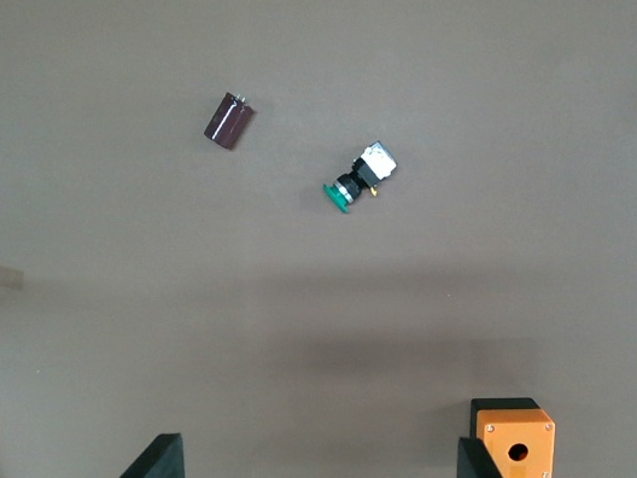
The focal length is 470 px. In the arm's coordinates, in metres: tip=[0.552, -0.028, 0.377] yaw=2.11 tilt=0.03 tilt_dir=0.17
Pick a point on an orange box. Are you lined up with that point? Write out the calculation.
Orange box: pixel (516, 431)
Going straight down, the gripper lands at: (346, 281)
Error right in the image ≈ 0.182 m
Error up in the image ≈ -0.158 m
Image right, in the arm's axes = (cos(yaw), sin(yaw)) = (cos(2.11), sin(2.11)) = (-0.513, 0.858)
Image up, in the arm's axes = (-sin(yaw), cos(yaw)) = (-0.858, -0.513)
Move = error right × image right + error up × image up = 0.182 × (-0.513, 0.858) + (-0.158) × (-0.858, -0.513) = (0.042, 0.237) m
Goal = tip + move = (0.552, -0.028) + (0.042, 0.237) = (0.594, 0.209) m
Distance to move = √(0.042² + 0.237²) = 0.241 m
Lined up (within 0.02 m)? 0.241 ≥ 0.02, so no
